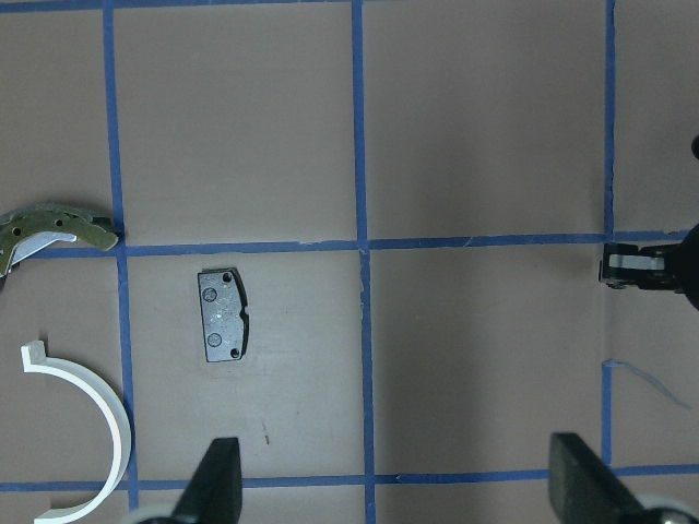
How far is the surface at (x=653, y=151) located from the surface at (x=282, y=30)? I need it in centimetres. -> 38.0 cm.
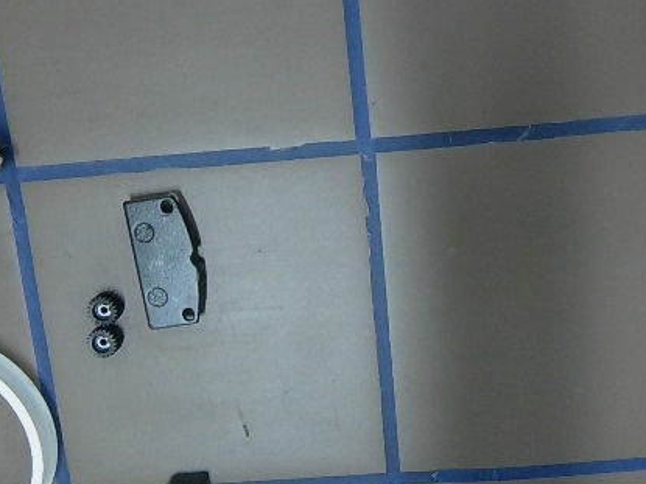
How far is the surface at (x=469, y=16) located from the surface at (x=407, y=94)? I need it in centimetres. -> 6.2 cm.
